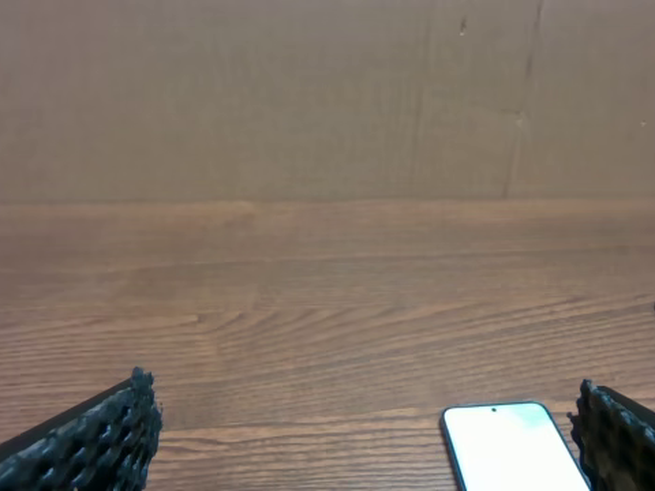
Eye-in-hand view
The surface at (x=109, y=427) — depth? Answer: Roughly 8.3 centimeters.
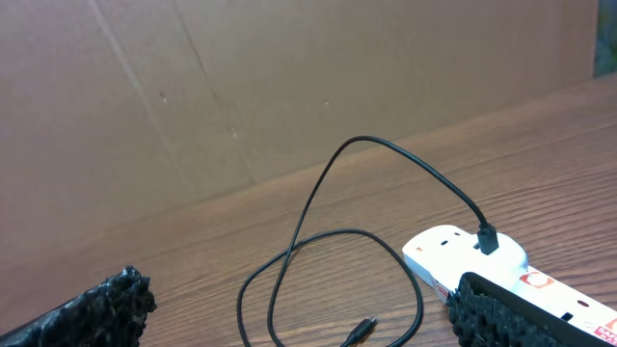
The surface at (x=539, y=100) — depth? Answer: Roughly 55.8 centimeters.
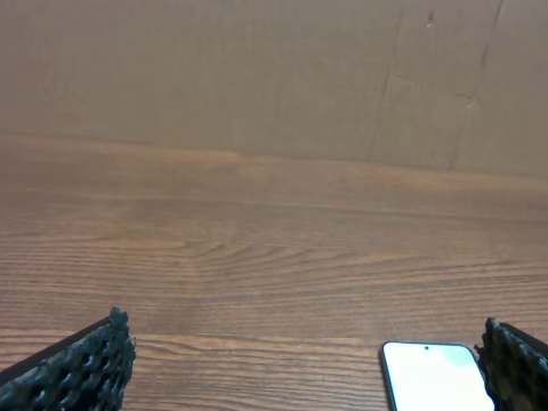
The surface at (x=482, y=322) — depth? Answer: Roughly 31.9 centimeters.
